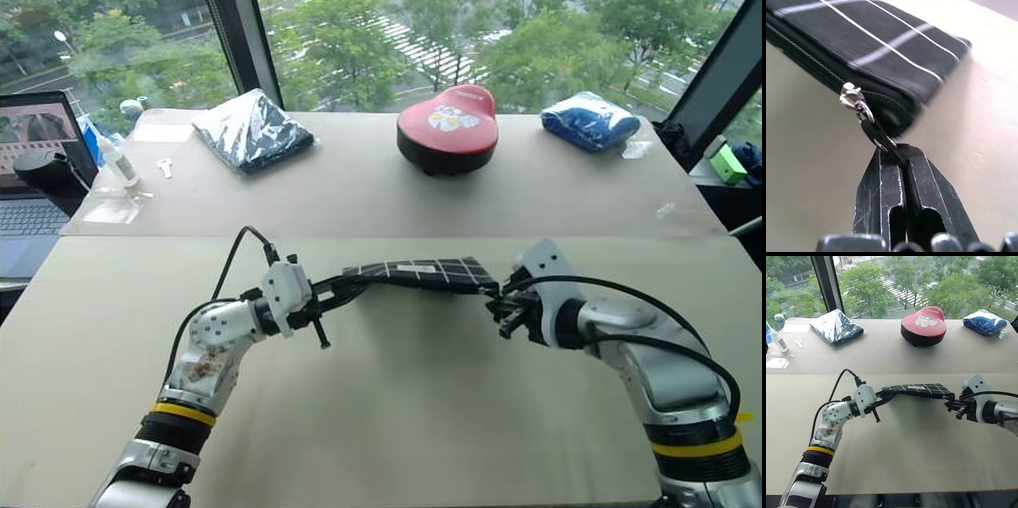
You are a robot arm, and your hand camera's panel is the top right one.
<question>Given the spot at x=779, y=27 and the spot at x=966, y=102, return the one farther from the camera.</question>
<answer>the spot at x=966, y=102</answer>
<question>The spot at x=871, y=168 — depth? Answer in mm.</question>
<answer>approx. 72mm</answer>
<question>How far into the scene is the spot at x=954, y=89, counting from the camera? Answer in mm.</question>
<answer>approx. 160mm</answer>
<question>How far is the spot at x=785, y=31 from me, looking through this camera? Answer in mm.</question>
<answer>approx. 90mm</answer>
